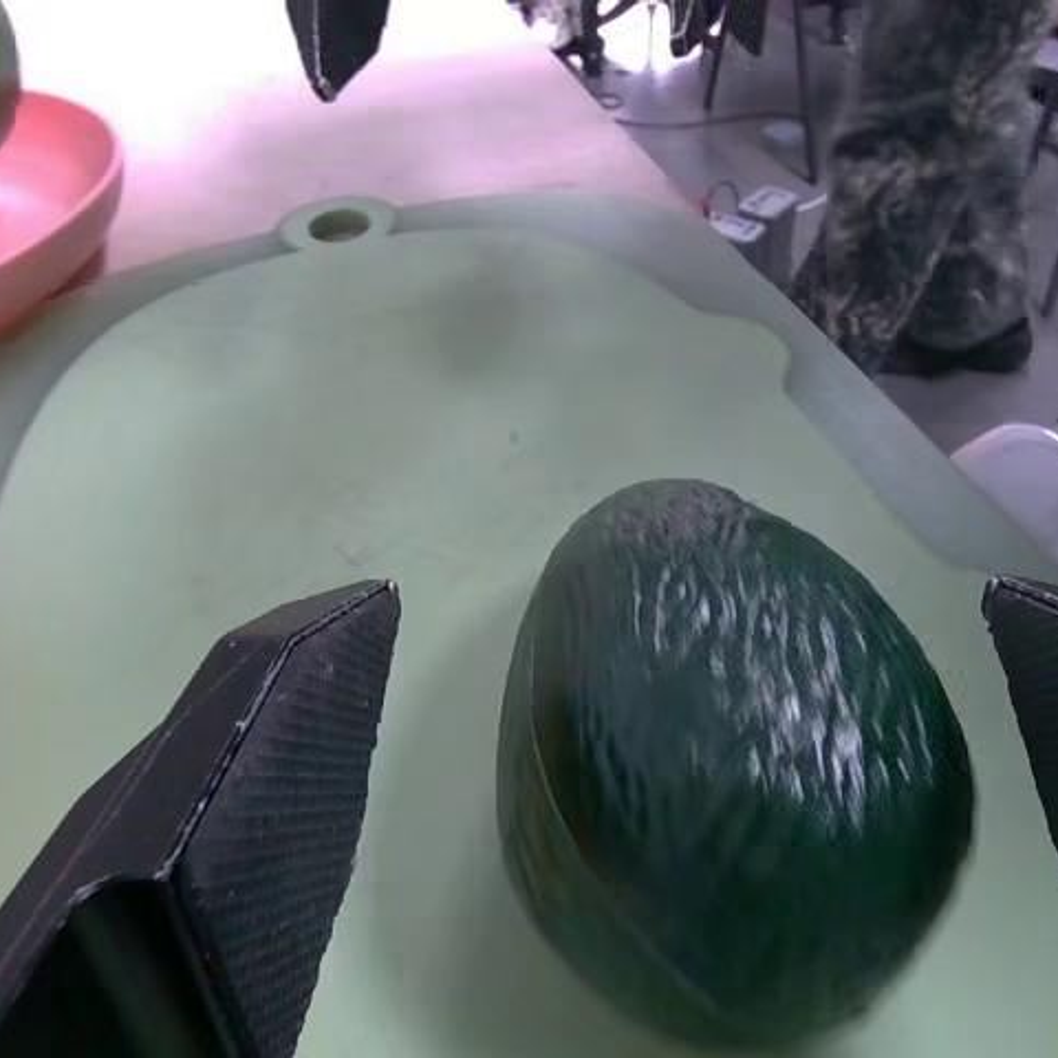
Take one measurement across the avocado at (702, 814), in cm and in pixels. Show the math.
Actual size ≈ 5.6 cm
Edge pixels: (609, 994), (837, 556)
Size in pixels = √((837 − 609)² + (994 − 556)²) = 494 px
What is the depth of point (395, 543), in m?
0.175
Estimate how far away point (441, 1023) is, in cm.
11.1
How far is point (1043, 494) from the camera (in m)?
0.342
